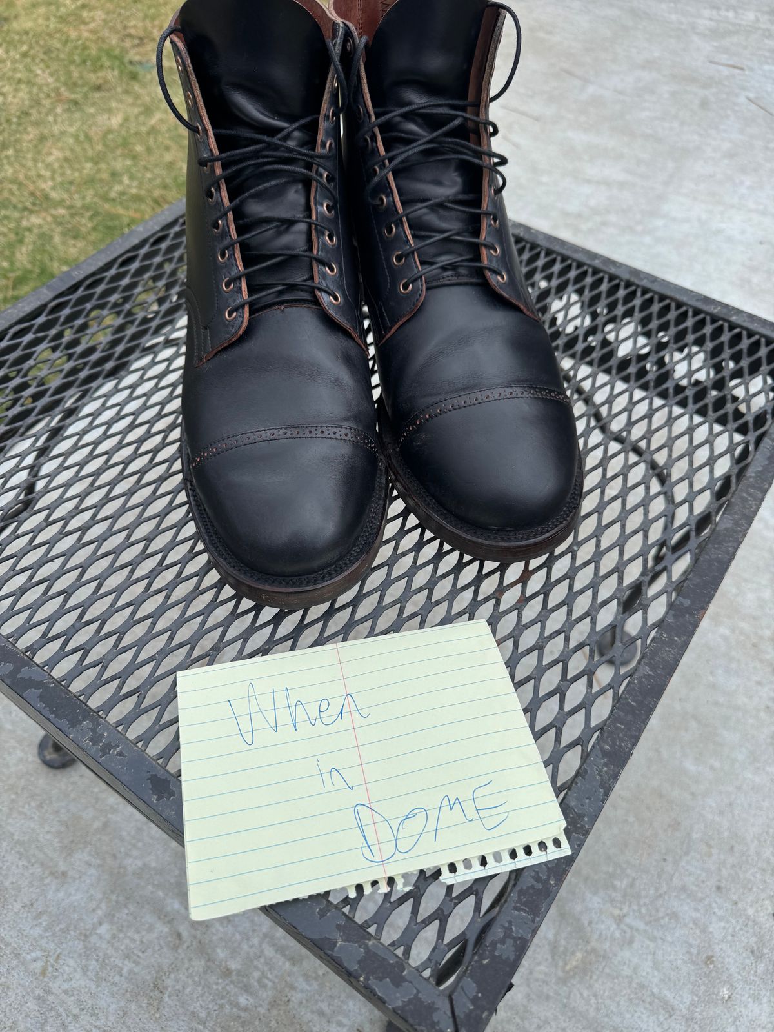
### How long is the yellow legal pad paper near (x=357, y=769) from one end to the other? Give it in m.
0.150 meters.

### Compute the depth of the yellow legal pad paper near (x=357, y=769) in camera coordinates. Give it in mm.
375 millimeters.

